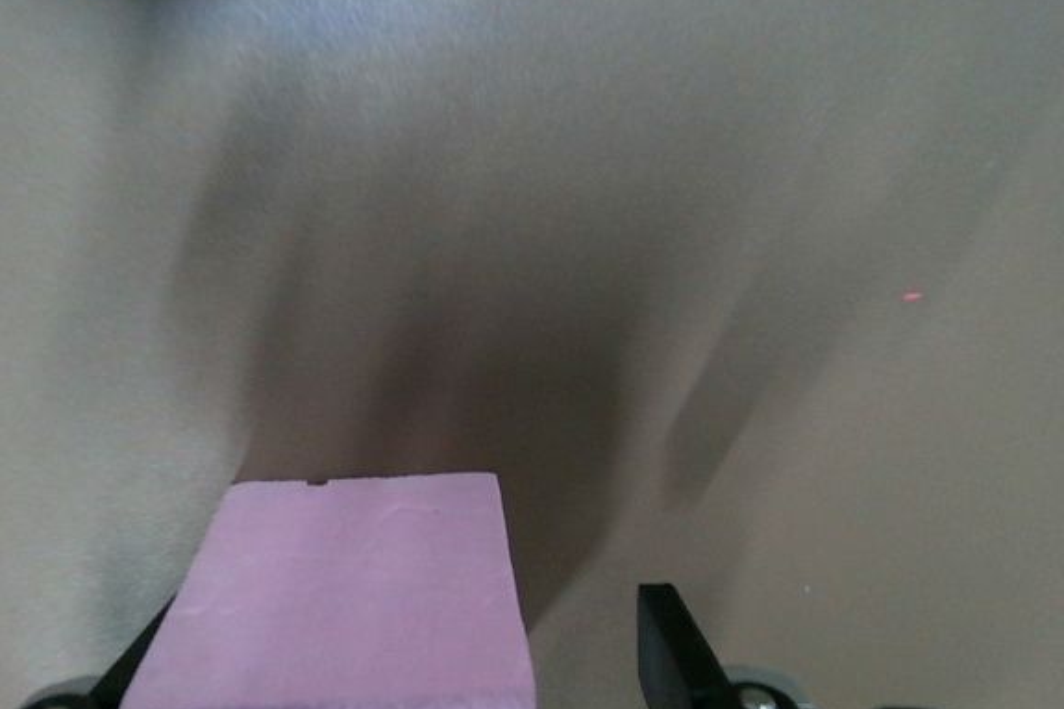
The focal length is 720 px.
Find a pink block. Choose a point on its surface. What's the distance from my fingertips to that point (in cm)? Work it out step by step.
Where the fingertips would meet: pixel (429, 595), depth ≈ 16.4 cm
Pink block: pixel (343, 635), depth ≈ 11.2 cm
Ahead = object depth - fingertip depth = 11.2 - 16.4 = -5.2 cm
Right of the fingertips ≈ -1.0 cm
Down from the fingertips ≈ -1.3 cm
Total distance = √(ahead² + right² + down²) = √((-5.2)² + (-1.0)² + (-1.3)²) = 5.5 cm
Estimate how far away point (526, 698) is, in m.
0.102
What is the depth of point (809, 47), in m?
0.139
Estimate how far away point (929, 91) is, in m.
0.143
